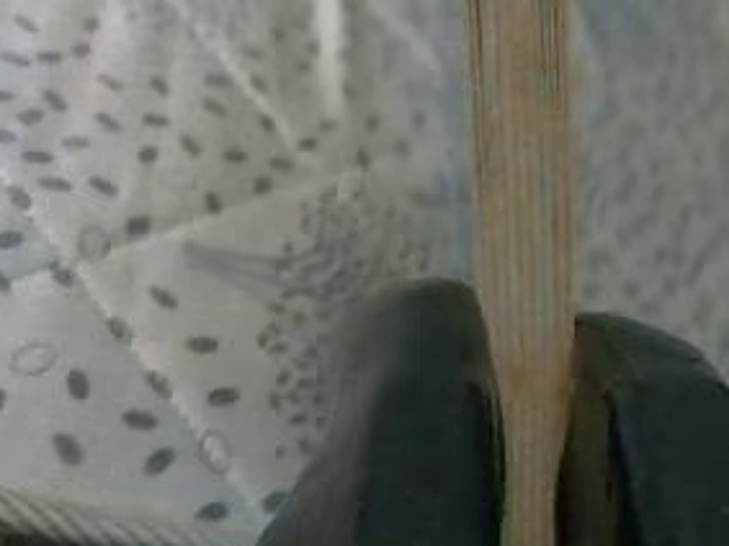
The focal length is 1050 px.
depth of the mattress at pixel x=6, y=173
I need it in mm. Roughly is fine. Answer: 299
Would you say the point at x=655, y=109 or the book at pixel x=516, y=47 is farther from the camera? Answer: point at x=655, y=109
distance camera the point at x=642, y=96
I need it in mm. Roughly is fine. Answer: 497
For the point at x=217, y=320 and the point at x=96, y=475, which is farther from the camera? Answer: point at x=217, y=320
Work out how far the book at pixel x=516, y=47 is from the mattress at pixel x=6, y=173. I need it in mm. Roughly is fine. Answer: 234
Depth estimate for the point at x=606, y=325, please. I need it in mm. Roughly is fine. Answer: 91
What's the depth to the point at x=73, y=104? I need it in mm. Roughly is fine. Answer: 326
